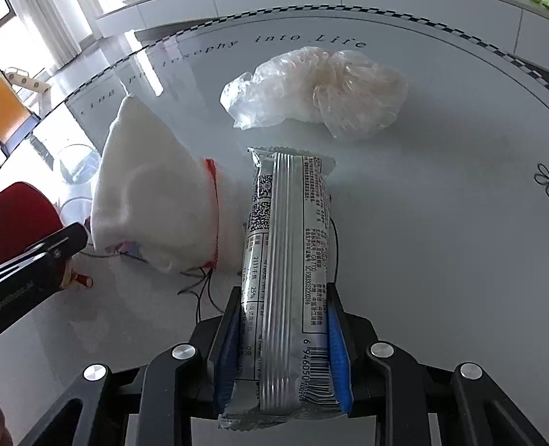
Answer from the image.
is the spot at pixel (184, 43) more distant from the lens than the silver snack wrapper near (287, 267)
Answer yes or no. Answer: yes
Need the farther of the spot at pixel (136, 97) and the spot at pixel (402, 61) from the camera. Answer: the spot at pixel (402, 61)
Distance from camera to the spot at pixel (407, 236): does it exceed 3 in? Answer yes or no. Answer: yes
Estimate depth: the spot at pixel (384, 11). (in inches) Answer: about 12.0 in
Looking at this photo, what's the depth of the spot at pixel (432, 372) in inches? Answer: about 2.7 in
